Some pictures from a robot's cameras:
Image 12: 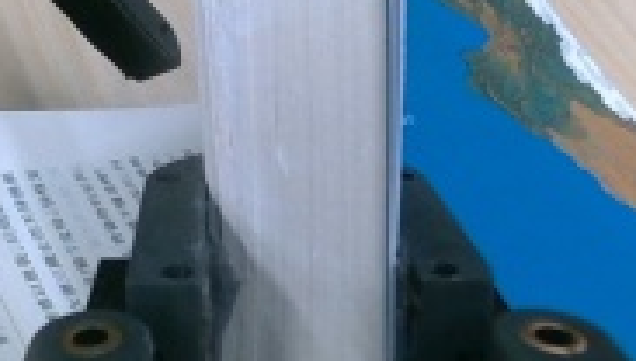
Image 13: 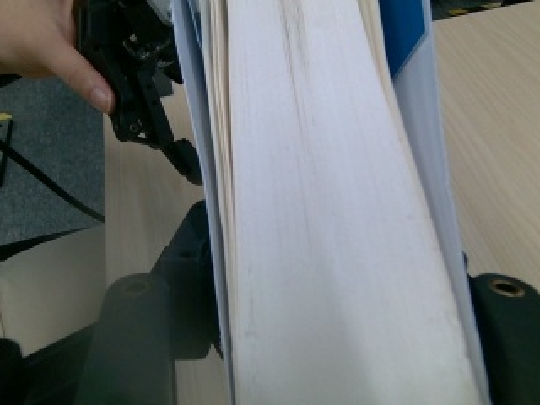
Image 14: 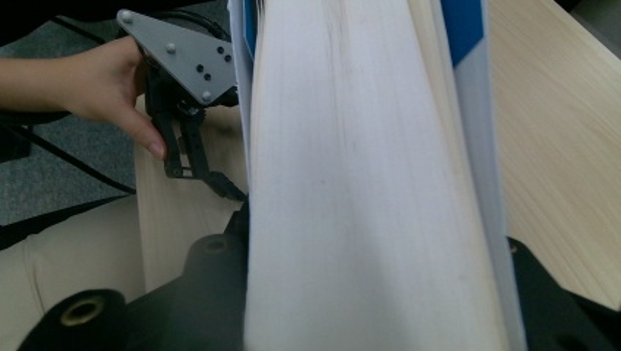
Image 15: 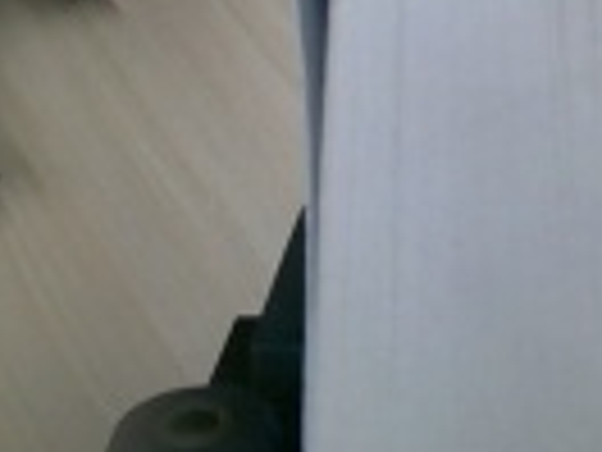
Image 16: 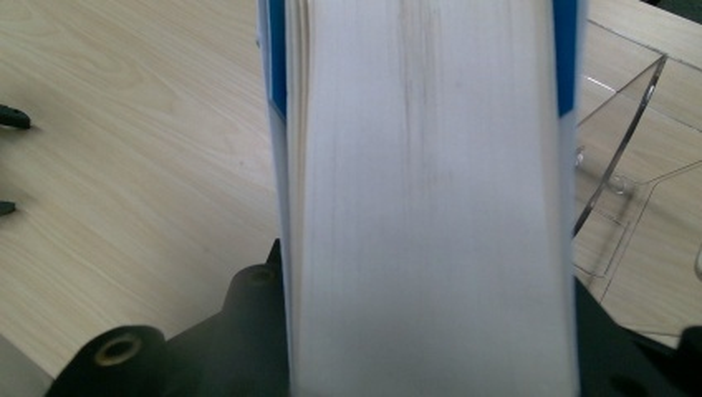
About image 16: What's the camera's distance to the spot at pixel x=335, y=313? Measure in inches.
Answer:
approximately 2.5 inches
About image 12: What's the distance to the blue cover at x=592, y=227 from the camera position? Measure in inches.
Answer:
approximately 10.4 inches
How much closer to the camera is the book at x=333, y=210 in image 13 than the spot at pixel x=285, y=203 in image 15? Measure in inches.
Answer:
10.5 inches
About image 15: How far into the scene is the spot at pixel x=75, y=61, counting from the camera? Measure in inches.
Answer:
approximately 14.9 inches
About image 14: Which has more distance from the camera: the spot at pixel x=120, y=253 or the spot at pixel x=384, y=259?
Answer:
the spot at pixel x=120, y=253
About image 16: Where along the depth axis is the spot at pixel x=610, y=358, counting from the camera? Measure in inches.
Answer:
approximately 2.4 inches
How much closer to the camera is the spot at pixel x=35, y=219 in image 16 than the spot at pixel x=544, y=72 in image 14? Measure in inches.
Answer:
2.3 inches
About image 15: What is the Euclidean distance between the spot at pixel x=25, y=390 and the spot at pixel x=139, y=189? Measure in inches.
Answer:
approximately 2.9 inches
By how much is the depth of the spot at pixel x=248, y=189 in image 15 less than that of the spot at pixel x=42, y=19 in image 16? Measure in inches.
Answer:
2.4 inches
